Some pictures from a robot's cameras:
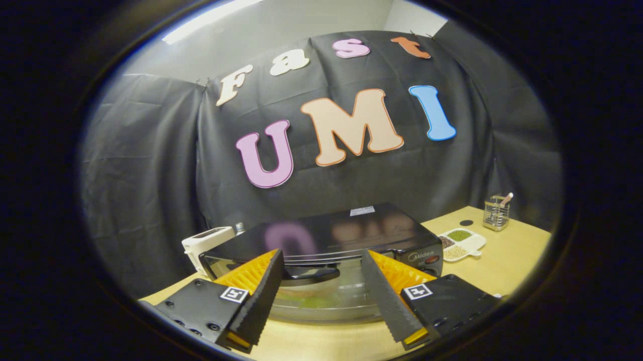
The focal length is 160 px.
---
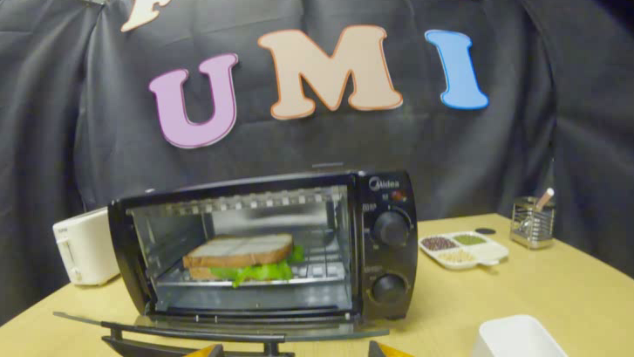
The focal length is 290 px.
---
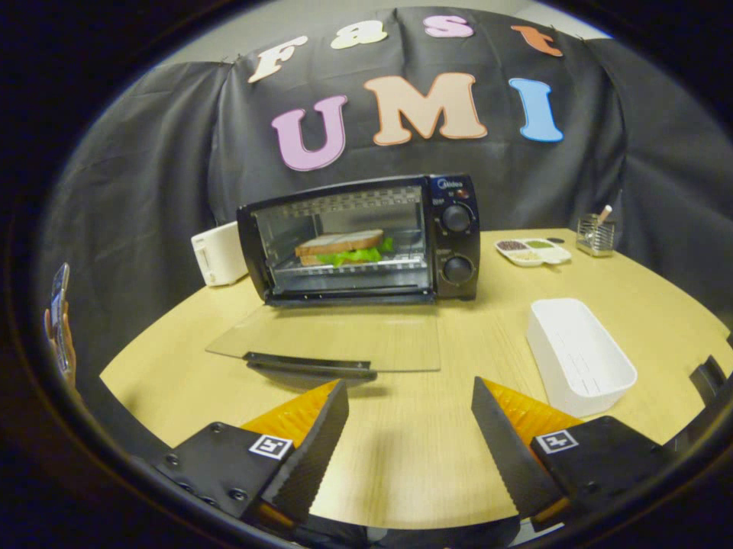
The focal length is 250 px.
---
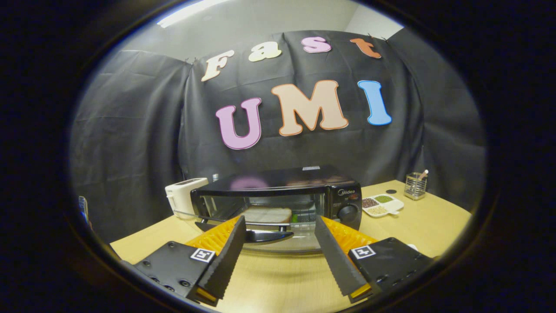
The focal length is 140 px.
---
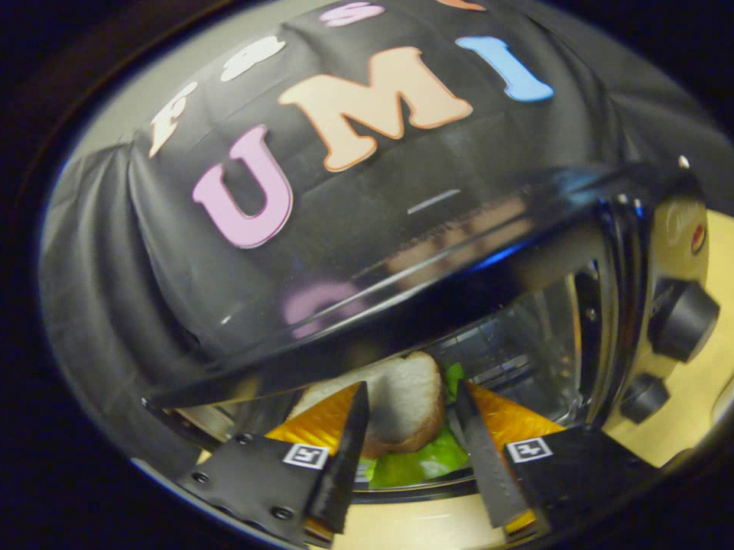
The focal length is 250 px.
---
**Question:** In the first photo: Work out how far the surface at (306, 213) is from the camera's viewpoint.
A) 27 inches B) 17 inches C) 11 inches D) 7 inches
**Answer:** A

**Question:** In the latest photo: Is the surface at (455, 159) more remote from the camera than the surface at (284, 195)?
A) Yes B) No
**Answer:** B

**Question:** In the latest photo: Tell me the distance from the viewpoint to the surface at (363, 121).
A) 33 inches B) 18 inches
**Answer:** B

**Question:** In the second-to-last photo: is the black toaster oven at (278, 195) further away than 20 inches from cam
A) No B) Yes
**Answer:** A

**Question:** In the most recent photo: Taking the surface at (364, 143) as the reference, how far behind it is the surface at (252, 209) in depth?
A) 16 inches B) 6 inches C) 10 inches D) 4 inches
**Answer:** D

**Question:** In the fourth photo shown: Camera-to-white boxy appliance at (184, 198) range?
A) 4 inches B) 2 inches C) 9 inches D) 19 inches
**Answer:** D

